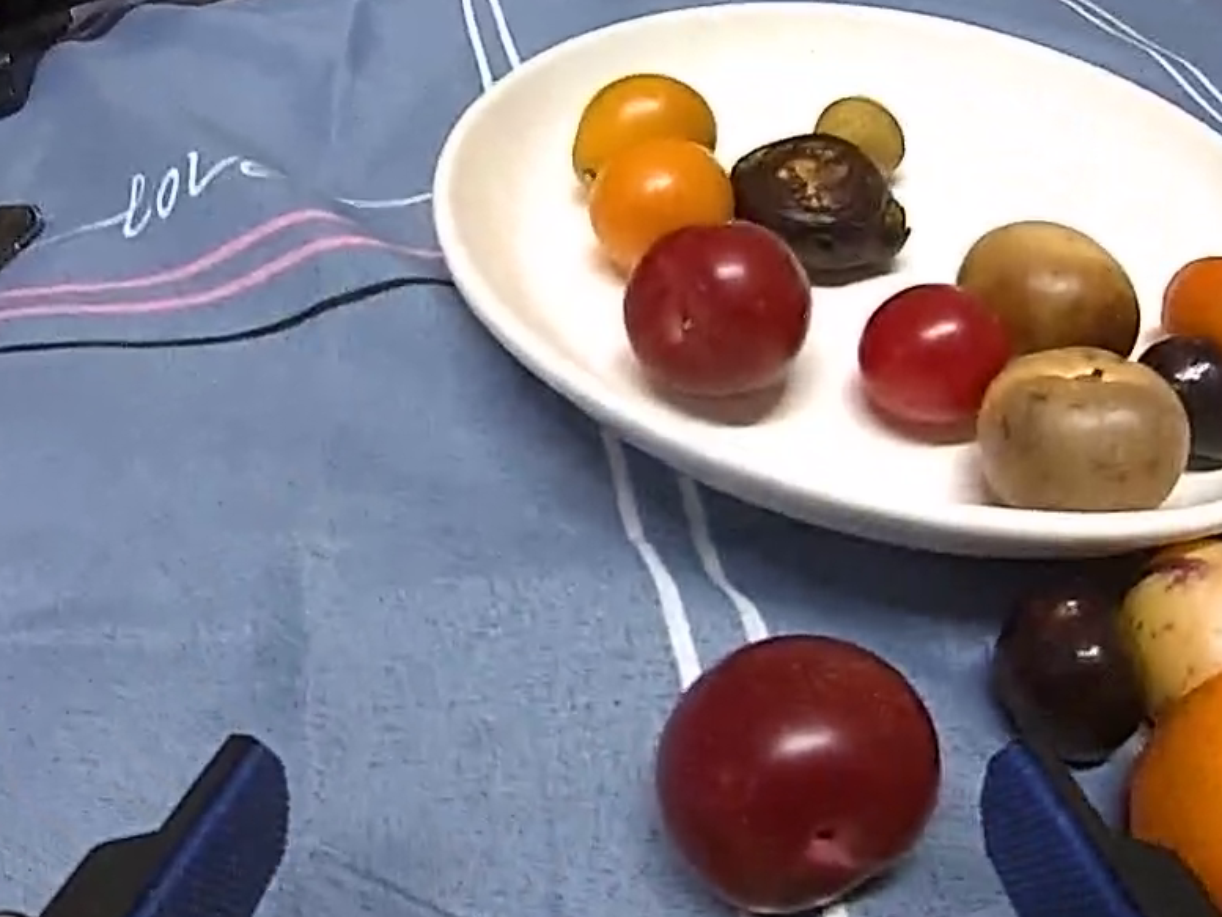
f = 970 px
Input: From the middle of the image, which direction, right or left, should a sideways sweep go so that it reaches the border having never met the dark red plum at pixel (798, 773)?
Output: Left.
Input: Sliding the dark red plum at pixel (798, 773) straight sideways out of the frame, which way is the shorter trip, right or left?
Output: Right.
